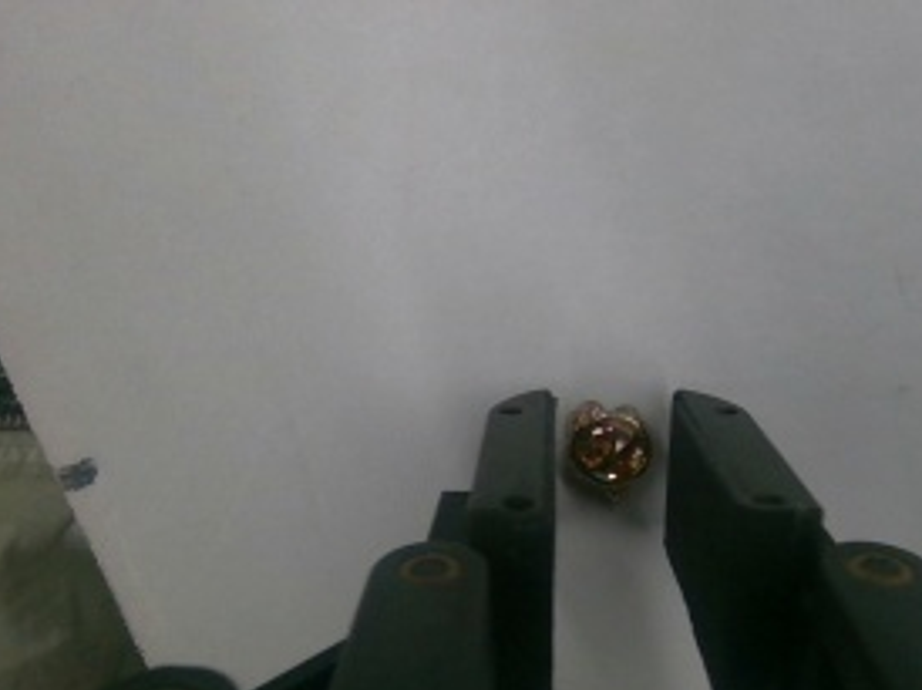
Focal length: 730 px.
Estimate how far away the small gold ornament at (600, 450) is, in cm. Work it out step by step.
True size ≈ 1.2 cm
Endpoints: (571, 448), (651, 456)
Apparent size = √((651 - 571)² + (456 - 448)²) = 80 px
Distance from the camera = focal length · true size / apparent size = 730 · 1.2 / 80 = 10.9 cm
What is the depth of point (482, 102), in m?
0.104
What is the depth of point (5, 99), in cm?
10.3
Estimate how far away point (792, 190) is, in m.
0.107
